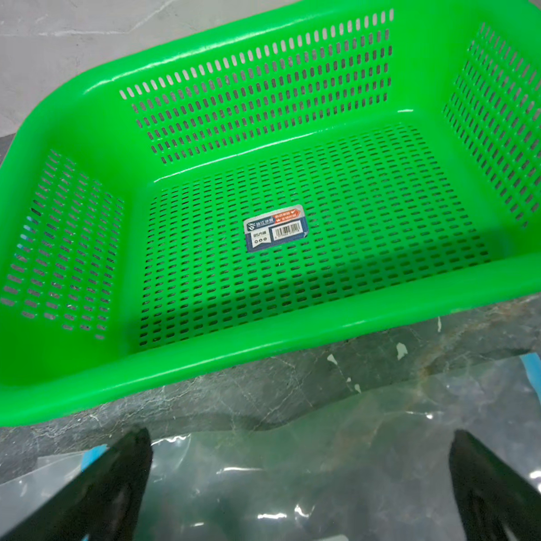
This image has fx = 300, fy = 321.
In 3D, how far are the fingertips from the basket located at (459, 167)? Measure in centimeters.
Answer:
24.6 centimetres
